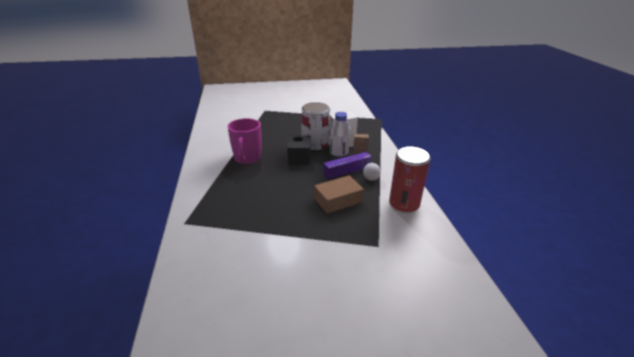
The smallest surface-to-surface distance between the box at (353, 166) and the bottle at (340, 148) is 0.033 metres.
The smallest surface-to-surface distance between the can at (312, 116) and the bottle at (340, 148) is 0.027 metres.
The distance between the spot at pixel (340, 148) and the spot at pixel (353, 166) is 0.063 metres.
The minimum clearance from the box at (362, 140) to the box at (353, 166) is 0.014 metres.
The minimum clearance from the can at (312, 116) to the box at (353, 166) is 0.103 metres.
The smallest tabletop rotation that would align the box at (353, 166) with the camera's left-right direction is 27 deg.
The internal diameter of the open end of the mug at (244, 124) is 0.073 metres.
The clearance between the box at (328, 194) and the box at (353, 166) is 0.052 metres.
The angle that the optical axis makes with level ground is 34 deg.
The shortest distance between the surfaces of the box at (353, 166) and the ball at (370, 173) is 0.024 metres.
